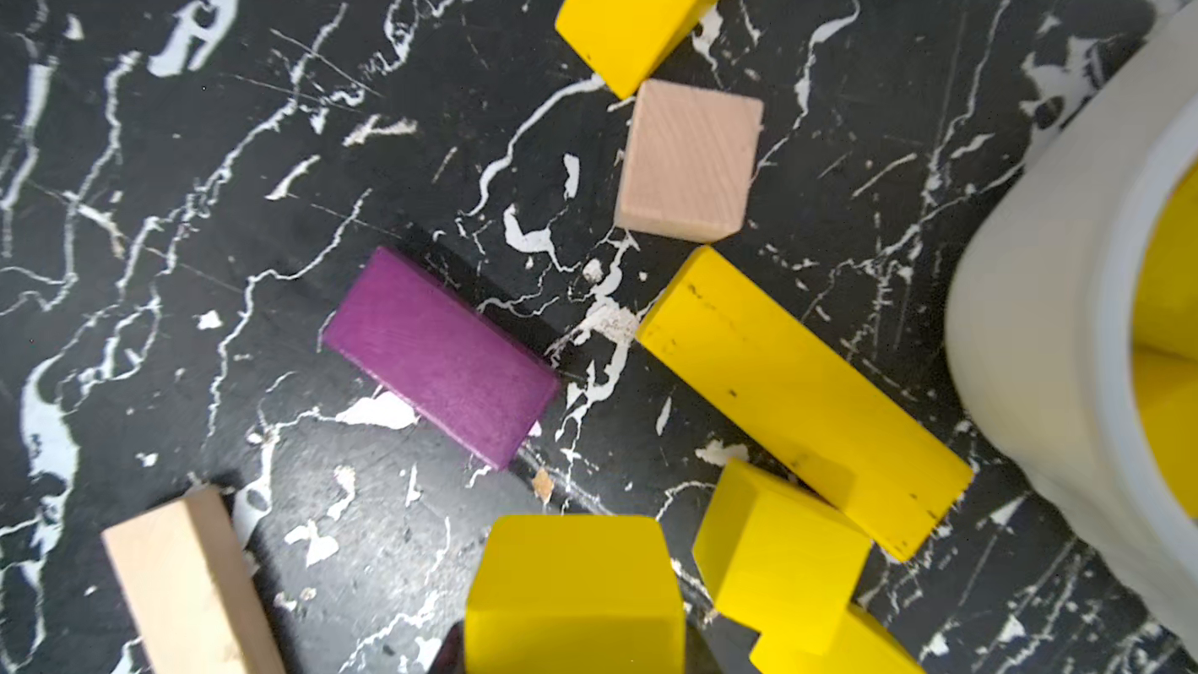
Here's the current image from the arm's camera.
Set the gripper width for the yellow block @ (721, 333): how wide is it? Answer in a sentence.
Measured across, the yellow block @ (721, 333) comes to 2.9cm.
How much does the yellow block @ (721, 333) measure along its longest side? Answer in a sentence.
Based on the photo, the length of the yellow block @ (721, 333) is estimated at 9.1cm.
Where along the depth axis is the white tub, counting from the camera? Answer in a sentence.
The white tub lies at roughly 11.1cm from the camera.
